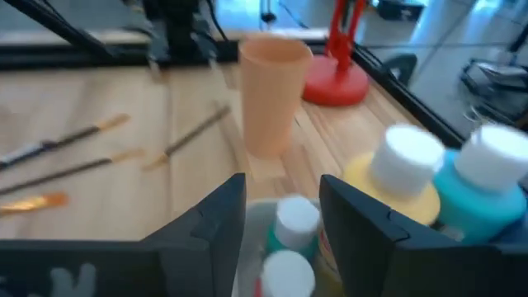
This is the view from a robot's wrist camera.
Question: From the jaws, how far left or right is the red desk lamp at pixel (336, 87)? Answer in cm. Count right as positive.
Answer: +11.1

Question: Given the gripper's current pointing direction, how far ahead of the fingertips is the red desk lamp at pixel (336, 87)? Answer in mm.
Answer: 354

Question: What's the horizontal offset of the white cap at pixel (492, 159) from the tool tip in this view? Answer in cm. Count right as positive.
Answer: +9.7

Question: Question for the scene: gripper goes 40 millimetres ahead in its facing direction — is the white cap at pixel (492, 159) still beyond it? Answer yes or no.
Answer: No.

